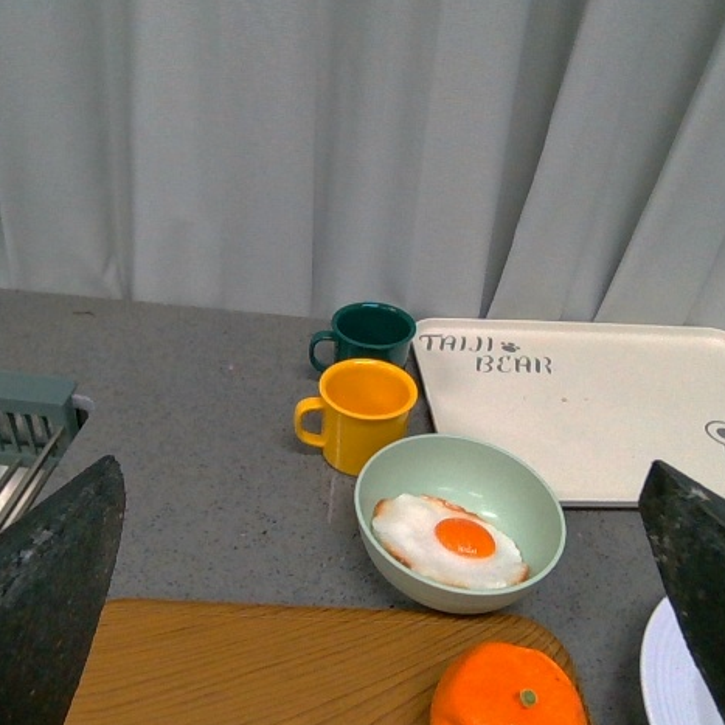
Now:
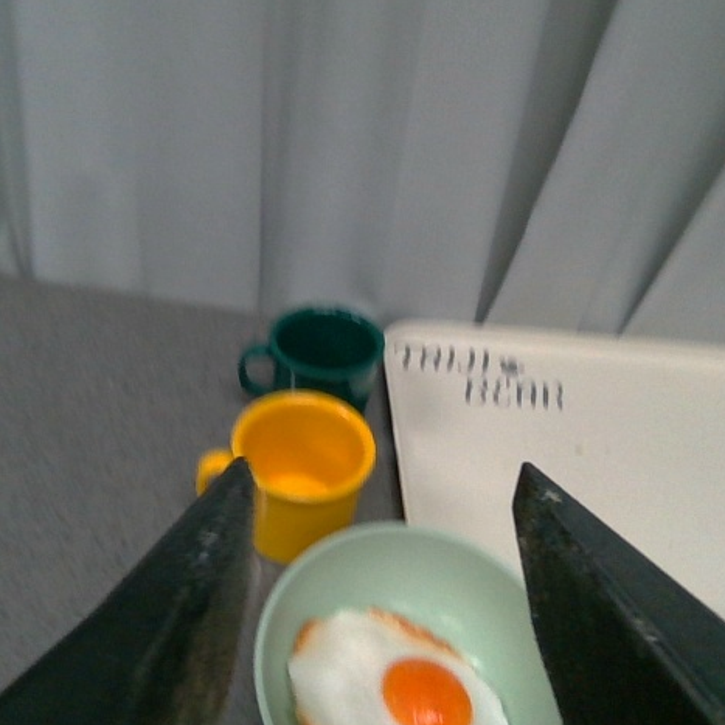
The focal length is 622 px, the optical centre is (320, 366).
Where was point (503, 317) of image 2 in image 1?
[501, 310]
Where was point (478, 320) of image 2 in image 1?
[482, 313]
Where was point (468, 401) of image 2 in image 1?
[478, 371]
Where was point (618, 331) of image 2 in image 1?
[593, 316]
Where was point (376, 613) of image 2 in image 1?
[426, 497]
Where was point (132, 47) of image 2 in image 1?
[221, 124]
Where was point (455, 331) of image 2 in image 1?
[465, 322]
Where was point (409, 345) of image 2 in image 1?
[430, 336]
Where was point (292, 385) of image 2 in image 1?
[351, 357]
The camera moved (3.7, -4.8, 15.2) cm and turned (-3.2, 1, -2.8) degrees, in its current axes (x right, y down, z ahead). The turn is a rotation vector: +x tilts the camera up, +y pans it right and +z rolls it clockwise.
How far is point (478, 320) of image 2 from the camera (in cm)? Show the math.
In image 1: (482, 313)
Lens distortion: small
Corrected for the turn = (482, 313) rotated by (3.2, -1, 2.8) degrees = (475, 286)
Disparity in y = 286 - 320 = -34 px
Pixels from centre = 286 - 366 = -80 px
Depth = (focal length · move down - pixels from centre · move ahead) / disparity = (622 · (-4.8) - (-80) · 15.2) / (-34) = (-2985.6 - (-1216)) / (-34) = -1769.6 / (-34) = 52.0 cm
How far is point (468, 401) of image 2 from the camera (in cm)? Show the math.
In image 1: (478, 371)
Lens distortion: small
Corrected for the turn = (478, 371) rotated by (3.2, -1, 2.8) degrees = (467, 344)
Disparity in y = 344 - 401 = -57 px
Pixels from centre = 344 - 366 = -22 px
Depth = (focal length · move down - pixels from centre · move ahead) / disparity = (622 · (-4.8) - (-22) · 15.2) / (-57) = (-2985.6 - (-334.4)) / (-57) = -2651.2 / (-57) = 46.5 cm
